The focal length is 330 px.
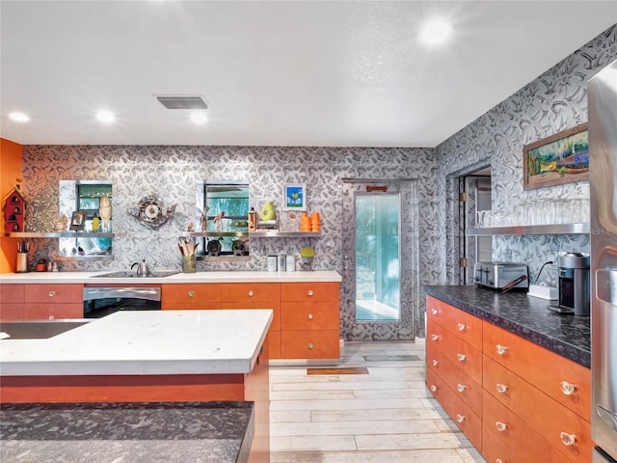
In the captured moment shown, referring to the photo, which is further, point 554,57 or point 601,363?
point 554,57

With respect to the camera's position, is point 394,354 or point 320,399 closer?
point 320,399

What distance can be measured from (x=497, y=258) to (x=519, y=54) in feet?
5.34

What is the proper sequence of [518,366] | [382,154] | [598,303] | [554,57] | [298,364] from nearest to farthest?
[598,303] < [518,366] < [554,57] < [298,364] < [382,154]

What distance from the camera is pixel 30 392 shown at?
3.76ft

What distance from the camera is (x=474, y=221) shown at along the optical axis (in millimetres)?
3934

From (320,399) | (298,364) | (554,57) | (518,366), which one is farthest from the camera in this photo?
(298,364)

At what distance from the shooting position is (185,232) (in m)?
4.04

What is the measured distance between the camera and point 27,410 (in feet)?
2.51

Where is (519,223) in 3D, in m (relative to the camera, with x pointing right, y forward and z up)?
(1.41, 2.22, 0.06)

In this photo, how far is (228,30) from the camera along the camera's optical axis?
6.05 feet

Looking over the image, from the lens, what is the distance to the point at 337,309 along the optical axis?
139 inches

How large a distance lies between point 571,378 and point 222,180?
3.75 m

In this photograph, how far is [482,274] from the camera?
258cm

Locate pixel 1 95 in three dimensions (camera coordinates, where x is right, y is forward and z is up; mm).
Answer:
(-2469, 2664, 1097)

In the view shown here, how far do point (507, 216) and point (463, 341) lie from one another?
93 cm

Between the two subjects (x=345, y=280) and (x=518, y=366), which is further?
(x=345, y=280)

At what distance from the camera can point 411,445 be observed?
7.10 ft

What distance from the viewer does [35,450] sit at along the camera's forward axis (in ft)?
2.03

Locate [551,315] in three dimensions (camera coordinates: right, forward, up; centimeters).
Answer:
(127, 173, -44)

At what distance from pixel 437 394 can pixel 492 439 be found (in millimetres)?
779

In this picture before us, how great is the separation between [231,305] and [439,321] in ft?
6.66

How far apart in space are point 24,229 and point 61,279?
122cm
